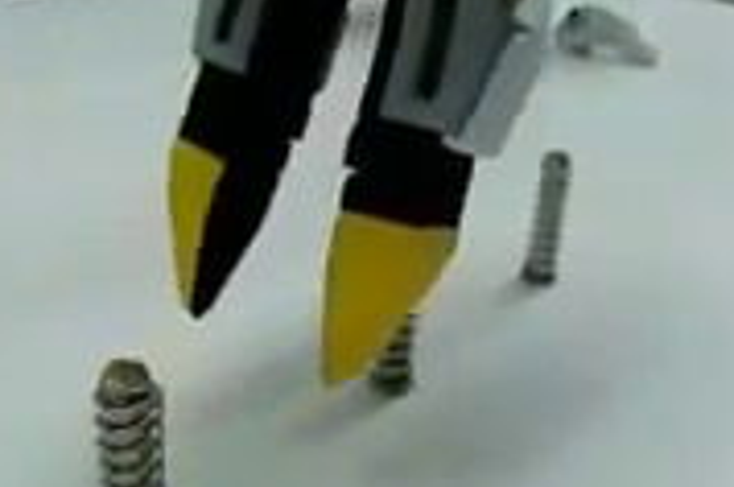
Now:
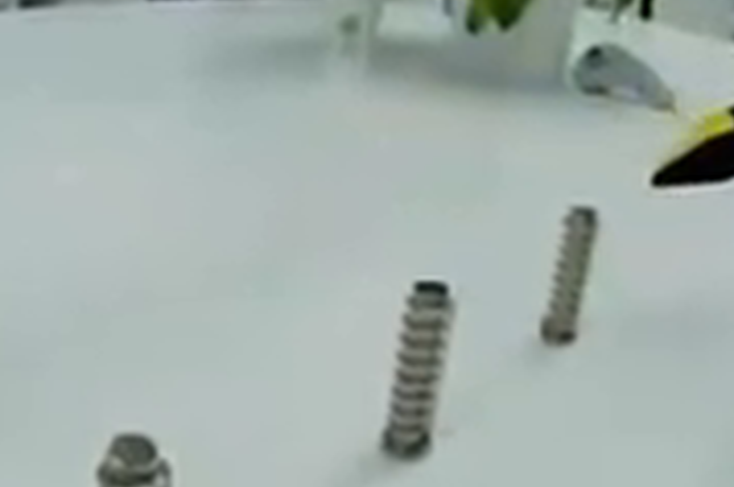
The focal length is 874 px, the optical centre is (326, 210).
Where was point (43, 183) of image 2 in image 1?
[37, 156]
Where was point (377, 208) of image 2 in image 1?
hidden
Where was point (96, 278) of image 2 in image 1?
[92, 241]
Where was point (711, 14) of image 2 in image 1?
out of view
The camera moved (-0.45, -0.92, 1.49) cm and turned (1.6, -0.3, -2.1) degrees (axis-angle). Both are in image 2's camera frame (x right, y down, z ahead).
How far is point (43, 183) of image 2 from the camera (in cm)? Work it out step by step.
In image 1: (37, 156)
Lens distortion: too large to triangulate
Estimated depth ≈ 49.1 cm
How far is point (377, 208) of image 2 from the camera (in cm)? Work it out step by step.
In image 1: hidden, so can't triangulate
Estimated depth ≈ 50.1 cm
